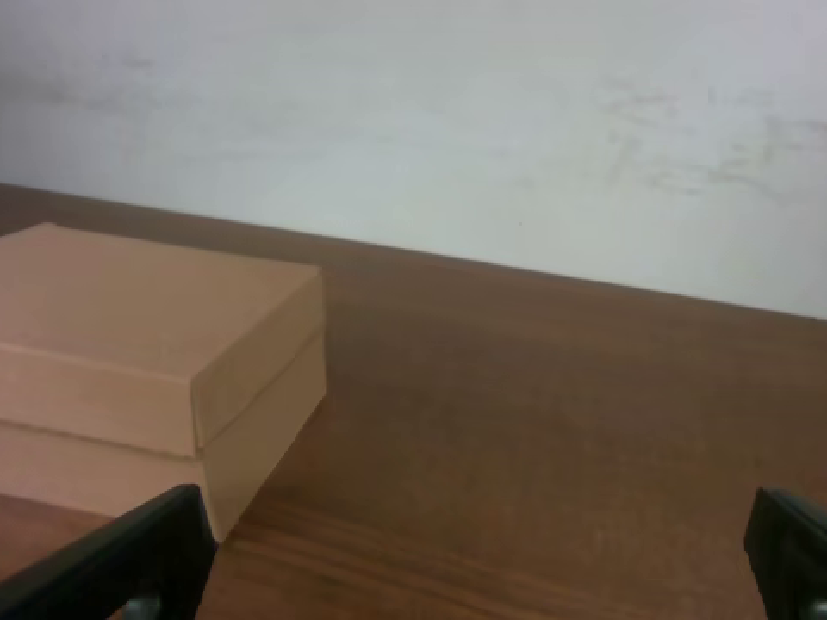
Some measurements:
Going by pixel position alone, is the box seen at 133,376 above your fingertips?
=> yes
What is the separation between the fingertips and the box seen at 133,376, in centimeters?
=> 20.6 centimeters
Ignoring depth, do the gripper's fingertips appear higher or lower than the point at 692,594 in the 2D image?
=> higher
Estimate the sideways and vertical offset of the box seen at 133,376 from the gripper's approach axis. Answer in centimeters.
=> 15.0 centimeters left / 5.4 centimeters down
